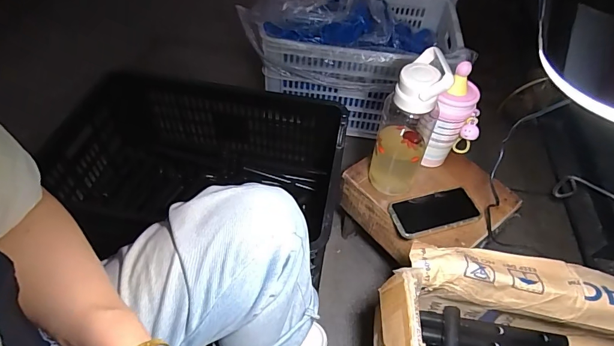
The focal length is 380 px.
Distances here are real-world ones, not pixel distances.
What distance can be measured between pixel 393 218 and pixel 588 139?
24.68 inches

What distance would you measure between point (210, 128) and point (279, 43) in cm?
27.2

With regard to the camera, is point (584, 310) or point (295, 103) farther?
point (295, 103)

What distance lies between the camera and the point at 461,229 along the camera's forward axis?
27.34 inches

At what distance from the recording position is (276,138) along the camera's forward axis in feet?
2.92

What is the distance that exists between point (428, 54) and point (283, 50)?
0.47 m

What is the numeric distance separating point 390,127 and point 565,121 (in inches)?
25.20

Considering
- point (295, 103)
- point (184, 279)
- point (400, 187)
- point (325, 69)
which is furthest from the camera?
point (325, 69)

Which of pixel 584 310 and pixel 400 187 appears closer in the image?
pixel 584 310

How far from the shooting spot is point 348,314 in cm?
83.3

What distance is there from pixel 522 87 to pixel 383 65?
45.9 centimetres

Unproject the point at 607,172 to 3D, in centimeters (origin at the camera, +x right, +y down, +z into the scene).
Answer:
(72.2, -0.2, 91.3)

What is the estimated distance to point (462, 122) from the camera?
687mm

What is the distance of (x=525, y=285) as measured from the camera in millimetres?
502

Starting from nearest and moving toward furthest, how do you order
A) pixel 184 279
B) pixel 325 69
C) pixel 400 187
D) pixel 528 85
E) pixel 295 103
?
pixel 184 279 < pixel 400 187 < pixel 295 103 < pixel 325 69 < pixel 528 85

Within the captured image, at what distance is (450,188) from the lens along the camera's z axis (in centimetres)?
74.2

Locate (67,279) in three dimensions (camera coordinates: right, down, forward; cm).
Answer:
(-19.7, 8.7, 31.2)

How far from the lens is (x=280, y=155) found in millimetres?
926

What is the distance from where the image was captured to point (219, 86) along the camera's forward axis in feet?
2.65

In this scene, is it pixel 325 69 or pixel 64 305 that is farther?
pixel 325 69

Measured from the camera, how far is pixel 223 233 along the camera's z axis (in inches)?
17.26

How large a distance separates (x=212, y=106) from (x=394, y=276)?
0.54m

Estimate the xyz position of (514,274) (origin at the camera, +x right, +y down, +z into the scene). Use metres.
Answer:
(0.285, 0.138, 0.520)
